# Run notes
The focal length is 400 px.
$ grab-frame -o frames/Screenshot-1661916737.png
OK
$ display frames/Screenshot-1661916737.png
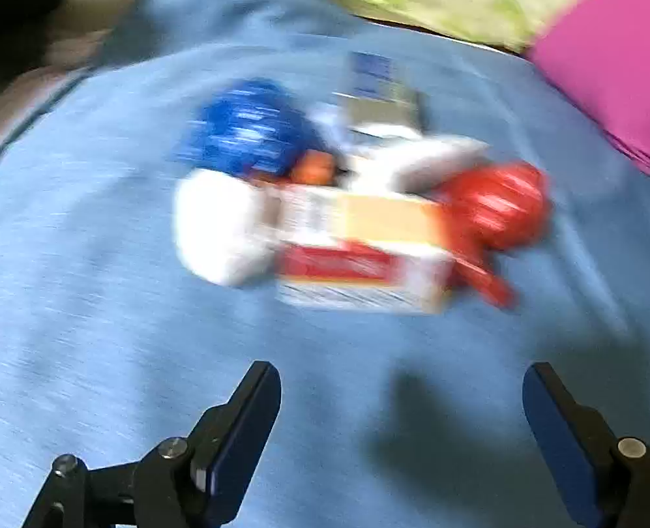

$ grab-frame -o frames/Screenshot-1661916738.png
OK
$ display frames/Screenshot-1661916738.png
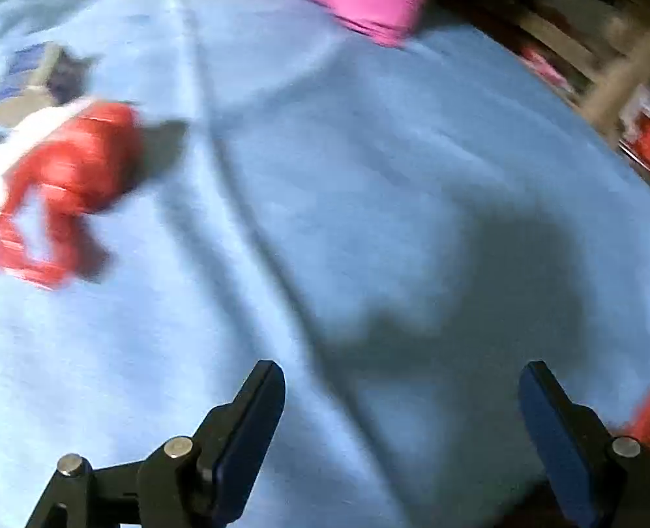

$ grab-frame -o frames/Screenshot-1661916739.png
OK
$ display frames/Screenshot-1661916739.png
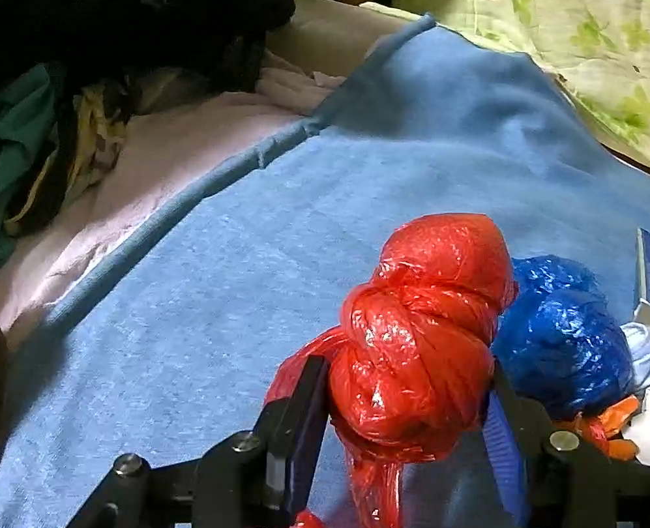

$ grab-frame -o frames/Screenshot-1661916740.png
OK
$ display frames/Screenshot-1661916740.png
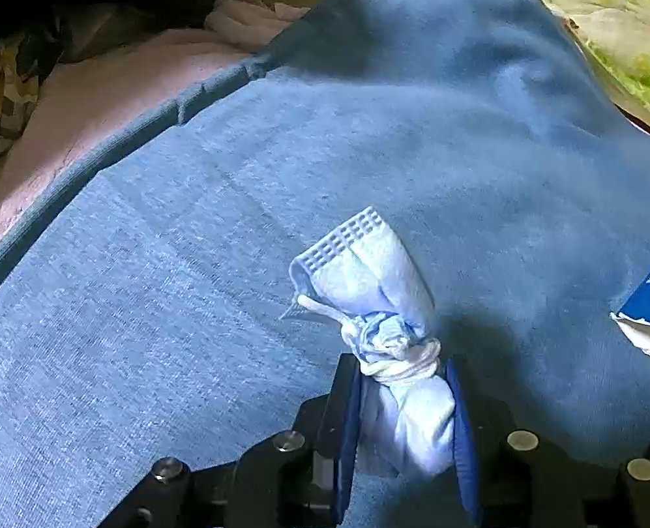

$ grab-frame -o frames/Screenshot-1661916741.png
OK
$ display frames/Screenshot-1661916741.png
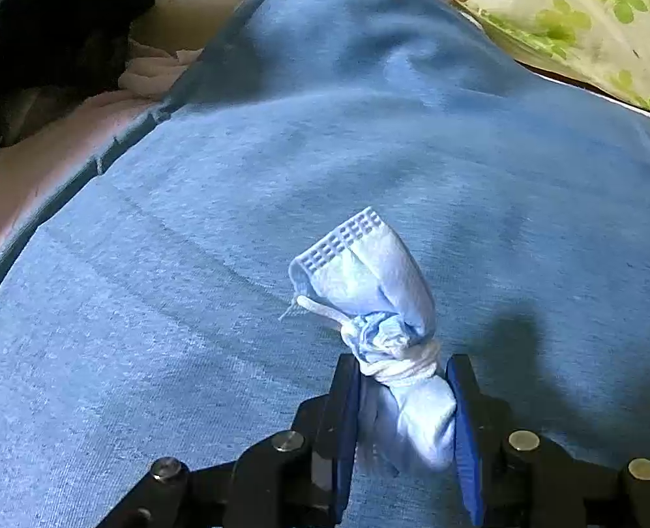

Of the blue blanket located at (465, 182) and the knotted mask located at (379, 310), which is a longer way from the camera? the blue blanket
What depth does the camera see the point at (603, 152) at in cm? 30.0 cm
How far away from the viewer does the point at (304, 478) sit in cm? 7.4 cm
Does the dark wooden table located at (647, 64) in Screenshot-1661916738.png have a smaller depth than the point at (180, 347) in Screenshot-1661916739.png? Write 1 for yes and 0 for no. 0
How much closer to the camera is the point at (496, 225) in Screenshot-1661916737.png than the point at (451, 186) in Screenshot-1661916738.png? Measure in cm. 5.7 cm
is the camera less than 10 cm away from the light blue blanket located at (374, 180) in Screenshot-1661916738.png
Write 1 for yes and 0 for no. 0
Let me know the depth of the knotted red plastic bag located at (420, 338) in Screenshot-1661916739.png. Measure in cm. 9.1 cm
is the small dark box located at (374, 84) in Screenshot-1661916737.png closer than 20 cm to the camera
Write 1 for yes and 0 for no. 0
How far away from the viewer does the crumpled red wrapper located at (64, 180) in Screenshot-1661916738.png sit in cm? 19.0 cm
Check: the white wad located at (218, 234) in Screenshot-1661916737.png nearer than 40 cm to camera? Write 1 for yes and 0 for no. 1
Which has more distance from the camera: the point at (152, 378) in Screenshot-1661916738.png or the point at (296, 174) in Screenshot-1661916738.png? the point at (296, 174) in Screenshot-1661916738.png
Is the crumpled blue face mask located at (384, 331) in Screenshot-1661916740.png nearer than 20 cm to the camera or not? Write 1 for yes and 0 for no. 1
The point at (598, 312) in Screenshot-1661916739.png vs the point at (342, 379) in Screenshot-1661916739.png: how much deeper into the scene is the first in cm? 7.3 cm
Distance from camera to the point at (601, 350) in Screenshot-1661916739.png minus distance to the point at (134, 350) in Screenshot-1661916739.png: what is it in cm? -3.4 cm
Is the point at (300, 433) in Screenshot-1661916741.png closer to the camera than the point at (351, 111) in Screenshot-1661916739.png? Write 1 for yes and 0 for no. 1
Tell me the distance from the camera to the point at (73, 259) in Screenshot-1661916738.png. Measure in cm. 20.0 cm
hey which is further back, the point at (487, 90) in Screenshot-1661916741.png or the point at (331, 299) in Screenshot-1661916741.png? the point at (487, 90) in Screenshot-1661916741.png
